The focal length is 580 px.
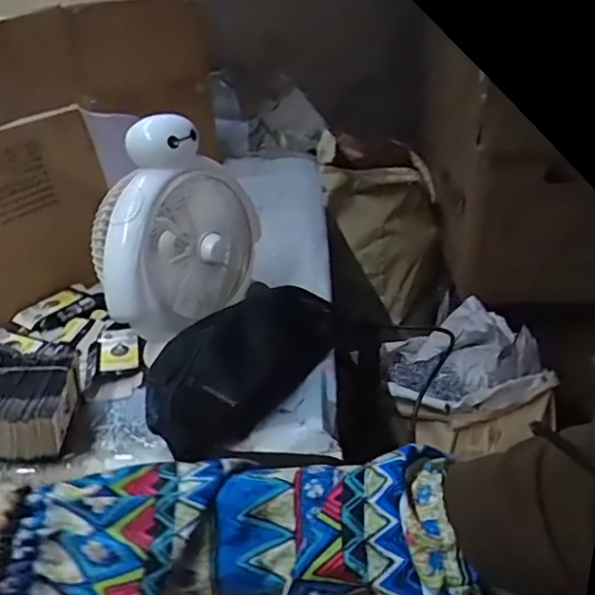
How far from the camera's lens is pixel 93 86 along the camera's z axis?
1.240 meters

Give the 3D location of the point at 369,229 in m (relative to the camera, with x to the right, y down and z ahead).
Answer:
(0.157, -0.149, 1.272)

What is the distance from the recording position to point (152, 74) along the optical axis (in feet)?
3.918

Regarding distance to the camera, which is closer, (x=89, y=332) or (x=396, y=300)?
(x=89, y=332)

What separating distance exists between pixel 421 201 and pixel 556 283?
322 mm

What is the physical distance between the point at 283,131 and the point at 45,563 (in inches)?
51.45

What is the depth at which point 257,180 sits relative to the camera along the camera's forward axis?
1.207m

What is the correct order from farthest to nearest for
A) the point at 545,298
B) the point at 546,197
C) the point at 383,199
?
the point at 383,199 → the point at 545,298 → the point at 546,197

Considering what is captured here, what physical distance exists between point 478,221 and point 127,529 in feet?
3.085

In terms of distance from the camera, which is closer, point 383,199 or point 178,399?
point 178,399

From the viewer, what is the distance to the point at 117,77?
1217 mm

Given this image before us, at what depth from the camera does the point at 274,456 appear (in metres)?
0.579

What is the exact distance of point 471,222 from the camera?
44.43 inches

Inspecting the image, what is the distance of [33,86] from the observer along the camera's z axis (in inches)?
43.73

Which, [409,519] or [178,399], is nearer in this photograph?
[409,519]

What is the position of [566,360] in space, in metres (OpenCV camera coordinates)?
(0.536, 0.126, 1.155)

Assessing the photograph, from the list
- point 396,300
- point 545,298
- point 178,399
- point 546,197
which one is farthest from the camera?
point 396,300

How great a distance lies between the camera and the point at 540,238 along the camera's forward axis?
98.6 centimetres

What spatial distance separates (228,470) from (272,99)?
1.472 m

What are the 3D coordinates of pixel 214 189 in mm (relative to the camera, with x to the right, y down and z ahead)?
(-105, -136, 734)

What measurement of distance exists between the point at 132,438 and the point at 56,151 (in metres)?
0.429

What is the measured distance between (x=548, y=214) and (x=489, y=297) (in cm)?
20.3

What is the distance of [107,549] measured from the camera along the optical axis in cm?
31.4
